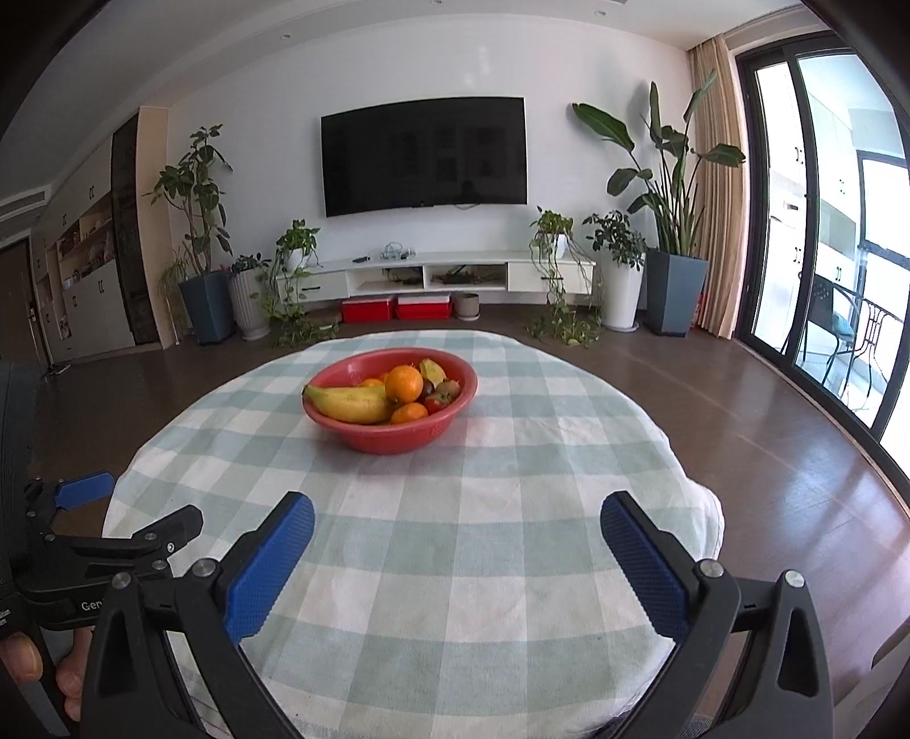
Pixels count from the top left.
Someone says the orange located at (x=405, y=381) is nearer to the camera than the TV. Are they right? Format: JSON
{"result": "yes"}
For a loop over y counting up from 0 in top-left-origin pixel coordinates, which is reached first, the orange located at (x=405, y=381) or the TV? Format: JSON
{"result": "the TV"}
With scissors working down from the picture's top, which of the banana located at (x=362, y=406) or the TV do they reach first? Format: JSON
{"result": "the TV"}
